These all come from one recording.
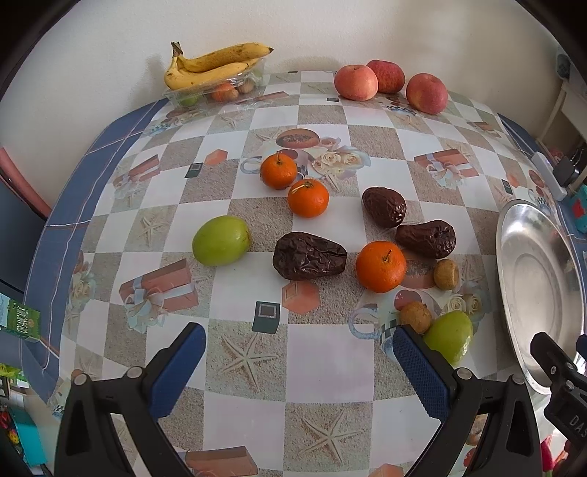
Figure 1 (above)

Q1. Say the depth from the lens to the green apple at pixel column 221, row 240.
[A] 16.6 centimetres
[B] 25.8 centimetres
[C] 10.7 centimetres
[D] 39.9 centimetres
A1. A

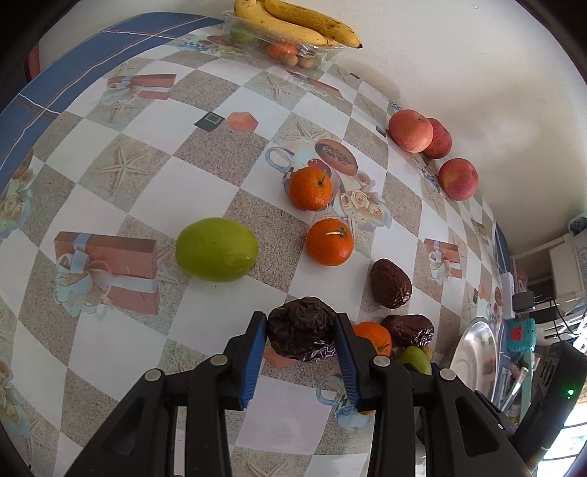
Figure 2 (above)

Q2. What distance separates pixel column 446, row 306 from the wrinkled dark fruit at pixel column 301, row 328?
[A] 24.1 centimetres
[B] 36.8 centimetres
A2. A

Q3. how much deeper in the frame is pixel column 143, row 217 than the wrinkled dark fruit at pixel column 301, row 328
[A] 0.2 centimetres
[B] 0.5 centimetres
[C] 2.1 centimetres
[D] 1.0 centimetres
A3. C

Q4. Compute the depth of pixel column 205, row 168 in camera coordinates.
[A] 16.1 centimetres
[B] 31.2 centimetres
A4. A

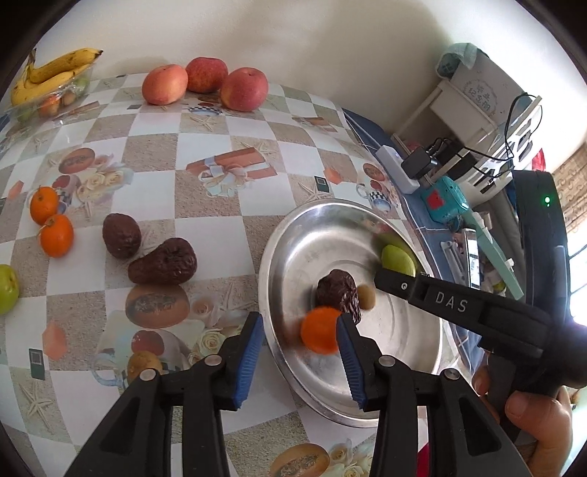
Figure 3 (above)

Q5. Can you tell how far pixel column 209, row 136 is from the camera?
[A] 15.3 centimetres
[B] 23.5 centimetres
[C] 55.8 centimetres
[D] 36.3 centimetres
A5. B

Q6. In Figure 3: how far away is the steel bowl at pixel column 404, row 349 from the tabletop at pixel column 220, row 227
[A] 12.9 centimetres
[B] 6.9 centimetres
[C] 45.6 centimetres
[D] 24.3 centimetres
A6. D

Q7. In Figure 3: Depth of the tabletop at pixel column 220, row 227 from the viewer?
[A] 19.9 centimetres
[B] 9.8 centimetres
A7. A

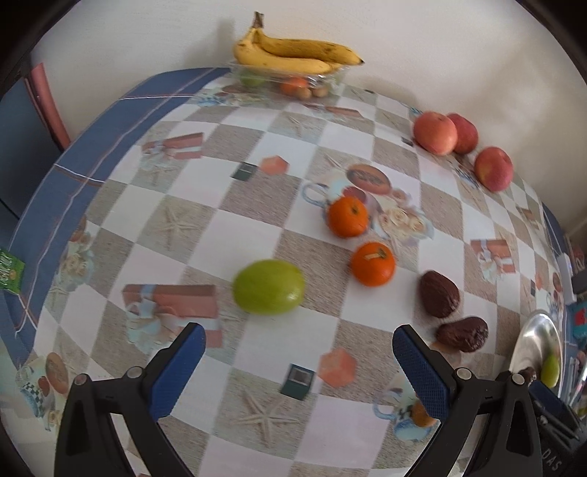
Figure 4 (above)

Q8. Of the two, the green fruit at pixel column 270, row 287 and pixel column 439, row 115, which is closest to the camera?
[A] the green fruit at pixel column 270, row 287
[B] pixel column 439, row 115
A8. A

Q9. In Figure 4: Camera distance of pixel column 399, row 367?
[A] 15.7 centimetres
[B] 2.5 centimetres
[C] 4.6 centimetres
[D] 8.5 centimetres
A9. A

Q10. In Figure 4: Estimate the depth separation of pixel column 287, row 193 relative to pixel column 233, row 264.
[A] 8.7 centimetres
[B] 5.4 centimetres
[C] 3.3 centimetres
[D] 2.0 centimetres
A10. C

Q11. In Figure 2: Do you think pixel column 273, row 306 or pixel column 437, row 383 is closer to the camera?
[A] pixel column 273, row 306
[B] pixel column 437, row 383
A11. B

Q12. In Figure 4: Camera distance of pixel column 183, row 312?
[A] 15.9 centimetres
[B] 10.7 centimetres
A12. A

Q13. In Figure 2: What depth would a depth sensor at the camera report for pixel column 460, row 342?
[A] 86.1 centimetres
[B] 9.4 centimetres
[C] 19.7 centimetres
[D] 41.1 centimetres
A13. C

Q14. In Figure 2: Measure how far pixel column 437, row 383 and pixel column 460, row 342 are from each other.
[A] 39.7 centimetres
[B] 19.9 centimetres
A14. B

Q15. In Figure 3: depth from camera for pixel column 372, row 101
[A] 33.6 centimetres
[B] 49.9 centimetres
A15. B

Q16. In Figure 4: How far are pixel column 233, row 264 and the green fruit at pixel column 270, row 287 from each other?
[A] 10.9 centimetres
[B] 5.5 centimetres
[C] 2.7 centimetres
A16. B

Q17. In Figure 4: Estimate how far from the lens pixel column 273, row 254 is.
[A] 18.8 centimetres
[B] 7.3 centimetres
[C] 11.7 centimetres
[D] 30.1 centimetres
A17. A

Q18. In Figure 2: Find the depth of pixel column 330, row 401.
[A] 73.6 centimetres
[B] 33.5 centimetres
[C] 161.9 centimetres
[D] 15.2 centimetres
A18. D

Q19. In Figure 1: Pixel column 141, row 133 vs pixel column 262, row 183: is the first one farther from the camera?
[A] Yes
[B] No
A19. A

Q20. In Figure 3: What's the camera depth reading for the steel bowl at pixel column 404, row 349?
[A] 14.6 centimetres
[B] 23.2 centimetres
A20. B

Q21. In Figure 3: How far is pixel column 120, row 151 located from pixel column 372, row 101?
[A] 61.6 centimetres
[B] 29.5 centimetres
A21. A

